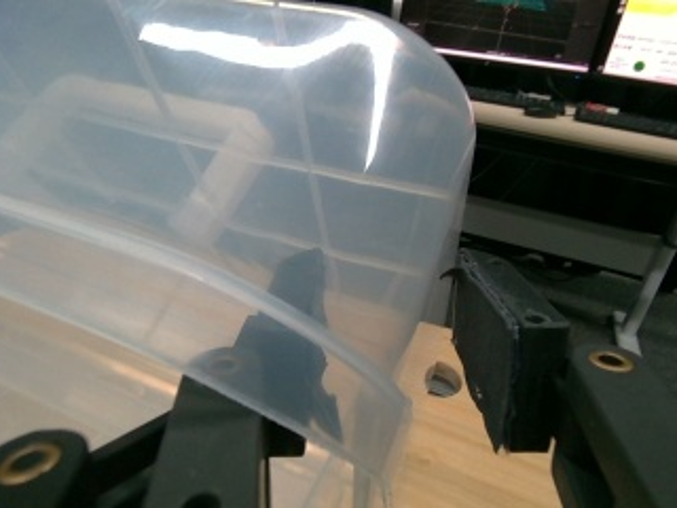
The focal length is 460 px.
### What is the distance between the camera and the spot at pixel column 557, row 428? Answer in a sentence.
From the lens, the spot at pixel column 557, row 428 is about 2.8 inches away.

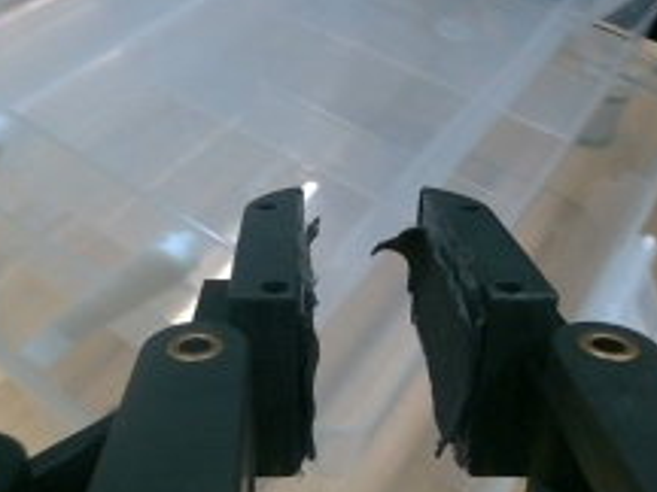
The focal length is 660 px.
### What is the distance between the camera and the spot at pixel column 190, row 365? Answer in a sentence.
From the lens, the spot at pixel column 190, row 365 is about 2.8 inches away.

